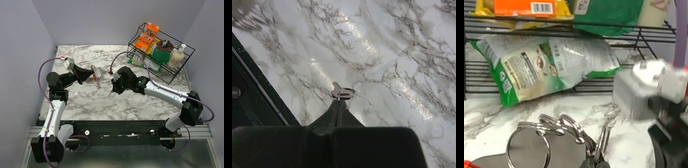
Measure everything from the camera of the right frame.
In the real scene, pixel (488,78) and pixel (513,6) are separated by 7.5 in, point to point.
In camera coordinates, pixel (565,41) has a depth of 25.3 in.
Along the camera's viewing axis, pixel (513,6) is 22.0 in out.
